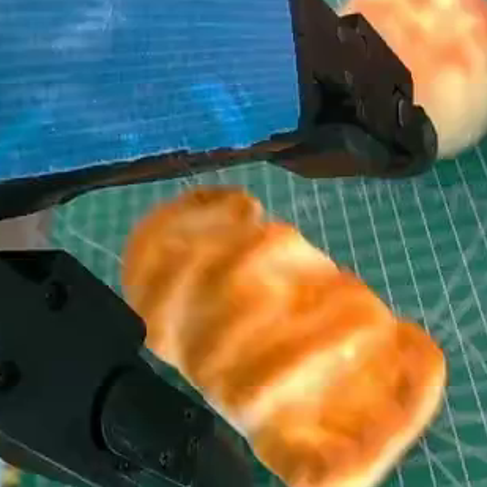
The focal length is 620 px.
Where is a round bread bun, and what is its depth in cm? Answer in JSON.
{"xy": [438, 22], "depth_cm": 22.4}
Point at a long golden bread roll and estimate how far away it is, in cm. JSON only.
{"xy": [330, 383], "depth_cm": 16.6}
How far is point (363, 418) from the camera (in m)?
0.17
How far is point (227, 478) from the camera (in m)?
0.11
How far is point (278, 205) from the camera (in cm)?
24.8
